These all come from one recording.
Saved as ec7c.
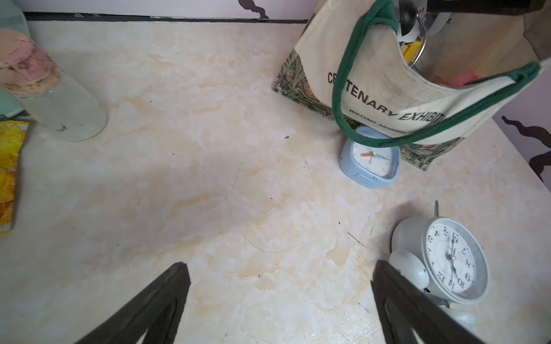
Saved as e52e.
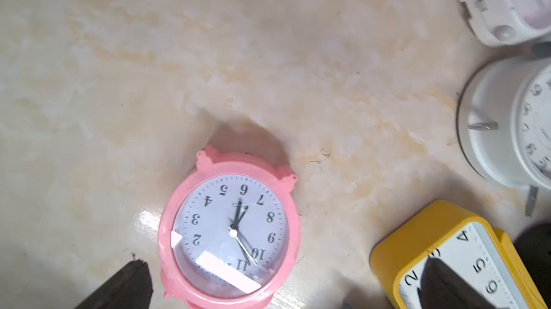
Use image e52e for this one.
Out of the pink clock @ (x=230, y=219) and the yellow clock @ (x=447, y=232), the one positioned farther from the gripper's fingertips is the yellow clock.
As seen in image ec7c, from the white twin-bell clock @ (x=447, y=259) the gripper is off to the left.
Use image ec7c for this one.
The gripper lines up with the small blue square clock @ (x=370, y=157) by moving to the right.
